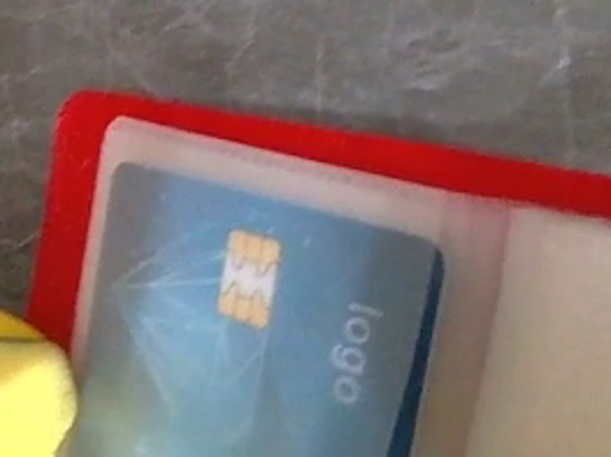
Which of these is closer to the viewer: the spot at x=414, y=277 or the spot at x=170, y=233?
The spot at x=414, y=277.
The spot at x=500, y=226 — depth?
10.1 cm.
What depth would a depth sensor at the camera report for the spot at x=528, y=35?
10.2 cm.
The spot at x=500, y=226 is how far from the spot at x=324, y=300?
2.4 cm.
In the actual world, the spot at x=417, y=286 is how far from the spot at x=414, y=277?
0.1 cm.
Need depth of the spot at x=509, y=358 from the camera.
9.8 cm.
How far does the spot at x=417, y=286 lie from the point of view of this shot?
10.4 cm.
